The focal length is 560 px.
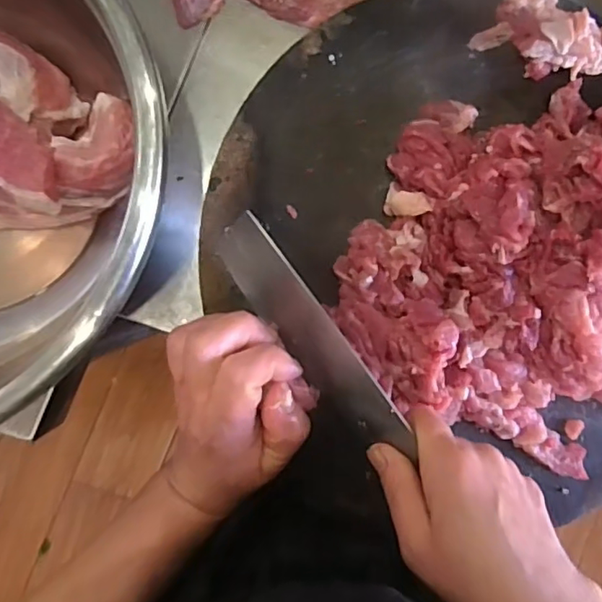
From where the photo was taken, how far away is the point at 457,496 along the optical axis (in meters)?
0.271

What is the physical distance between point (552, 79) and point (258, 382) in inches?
10.11

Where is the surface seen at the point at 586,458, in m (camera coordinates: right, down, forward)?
(0.184, 0.101, 0.348)

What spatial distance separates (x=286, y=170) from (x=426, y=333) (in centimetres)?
12.9

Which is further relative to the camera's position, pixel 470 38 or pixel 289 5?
pixel 289 5

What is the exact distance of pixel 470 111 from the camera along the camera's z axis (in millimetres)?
321

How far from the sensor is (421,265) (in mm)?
324

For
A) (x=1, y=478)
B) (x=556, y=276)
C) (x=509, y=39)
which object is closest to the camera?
(x=556, y=276)

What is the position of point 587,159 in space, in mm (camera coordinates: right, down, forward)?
(157, -78, 282)

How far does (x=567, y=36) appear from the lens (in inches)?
12.05

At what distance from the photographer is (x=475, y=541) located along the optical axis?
26.4 cm

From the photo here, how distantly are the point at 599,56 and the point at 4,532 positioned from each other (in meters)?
1.236

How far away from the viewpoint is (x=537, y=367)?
0.323 meters

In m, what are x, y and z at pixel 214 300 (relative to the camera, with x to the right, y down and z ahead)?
(-0.049, -0.002, 0.347)

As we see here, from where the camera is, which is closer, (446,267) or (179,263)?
(446,267)

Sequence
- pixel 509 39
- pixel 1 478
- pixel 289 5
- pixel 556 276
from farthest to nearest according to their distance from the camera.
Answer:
pixel 1 478 → pixel 289 5 → pixel 509 39 → pixel 556 276

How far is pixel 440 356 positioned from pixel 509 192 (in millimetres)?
100

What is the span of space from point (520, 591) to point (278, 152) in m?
0.261

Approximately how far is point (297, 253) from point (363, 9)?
15.7 cm

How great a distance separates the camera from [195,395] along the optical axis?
314 millimetres

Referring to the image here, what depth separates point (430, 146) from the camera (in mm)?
315

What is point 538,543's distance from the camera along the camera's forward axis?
26.6 cm
